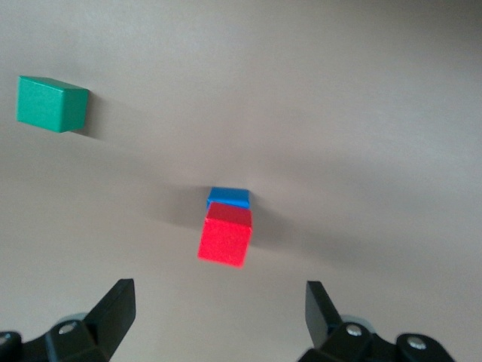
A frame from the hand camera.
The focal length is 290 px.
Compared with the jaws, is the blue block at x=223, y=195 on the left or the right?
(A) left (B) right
A
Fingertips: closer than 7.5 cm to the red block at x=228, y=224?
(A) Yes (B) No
B
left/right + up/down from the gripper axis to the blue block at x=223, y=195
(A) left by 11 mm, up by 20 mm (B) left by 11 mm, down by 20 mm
A
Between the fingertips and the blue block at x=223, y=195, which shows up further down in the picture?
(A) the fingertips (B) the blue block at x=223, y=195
A
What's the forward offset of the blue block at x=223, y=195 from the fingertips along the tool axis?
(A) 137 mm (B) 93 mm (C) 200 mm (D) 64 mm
C
